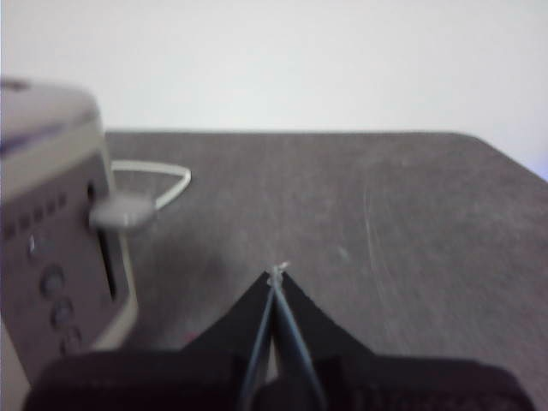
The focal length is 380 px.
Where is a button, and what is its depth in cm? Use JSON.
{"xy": [52, 282], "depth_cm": 18.6}
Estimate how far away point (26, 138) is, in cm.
16.5
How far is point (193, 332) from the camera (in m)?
0.296
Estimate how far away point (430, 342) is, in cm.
29.1
